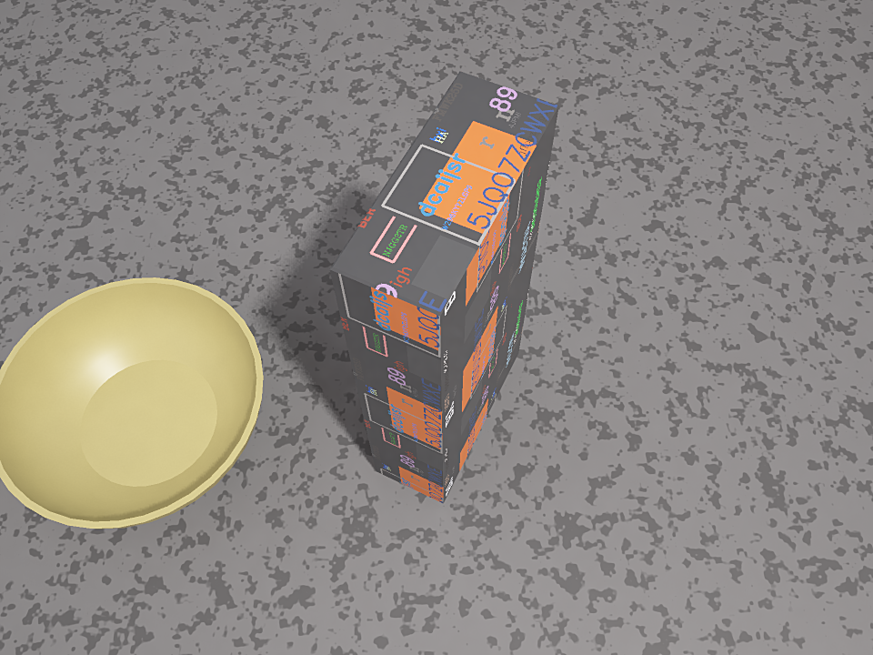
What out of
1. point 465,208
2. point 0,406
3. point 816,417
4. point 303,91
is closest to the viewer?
point 465,208

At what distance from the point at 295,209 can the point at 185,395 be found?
0.126m

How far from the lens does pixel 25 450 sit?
1.263ft

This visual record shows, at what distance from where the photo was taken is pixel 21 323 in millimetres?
442

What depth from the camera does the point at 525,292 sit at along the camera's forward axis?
14.41 inches

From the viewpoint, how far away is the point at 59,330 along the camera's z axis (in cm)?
40.7

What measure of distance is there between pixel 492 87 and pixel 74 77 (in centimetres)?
36.4

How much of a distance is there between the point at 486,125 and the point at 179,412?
9.04 inches

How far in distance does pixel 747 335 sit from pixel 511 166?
0.229m

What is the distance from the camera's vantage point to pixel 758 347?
430mm

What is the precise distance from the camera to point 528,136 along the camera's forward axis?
26.5 cm

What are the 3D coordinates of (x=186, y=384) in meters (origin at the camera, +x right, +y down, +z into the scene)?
(-0.126, 0.029, 0.419)

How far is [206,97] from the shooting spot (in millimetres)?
519

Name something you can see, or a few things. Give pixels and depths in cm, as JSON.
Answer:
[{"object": "bowl", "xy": [127, 403], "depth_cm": 41.4}]

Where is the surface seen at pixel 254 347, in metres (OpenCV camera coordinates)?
(-0.086, 0.009, 0.391)

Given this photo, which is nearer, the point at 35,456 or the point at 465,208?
the point at 465,208

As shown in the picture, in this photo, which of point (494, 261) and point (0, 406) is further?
point (0, 406)

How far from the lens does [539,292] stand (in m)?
0.447
